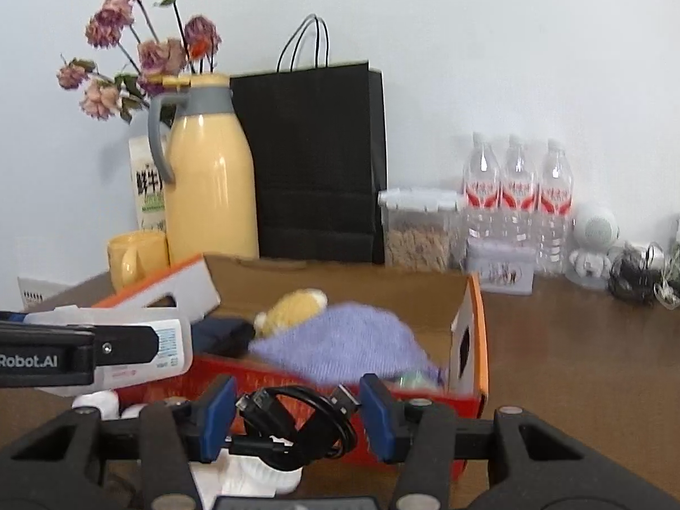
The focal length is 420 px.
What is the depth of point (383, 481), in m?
0.243
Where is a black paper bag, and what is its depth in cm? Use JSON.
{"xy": [314, 127], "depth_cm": 60.8}
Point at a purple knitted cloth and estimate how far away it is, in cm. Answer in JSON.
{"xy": [348, 341], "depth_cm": 26.9}
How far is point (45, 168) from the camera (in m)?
1.015
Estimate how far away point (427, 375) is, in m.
0.265
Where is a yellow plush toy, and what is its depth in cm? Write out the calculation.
Location: (298, 306)
Edge pixels: (254, 328), (324, 293)
Size in pixels = sqrt((324 - 254)**2 + (328 - 293)**2) = 78 px
Physical size ~ 6.8 cm
Depth = focal length * physical size / size in pixels = 420 * 6.8 / 78 = 36.6 cm
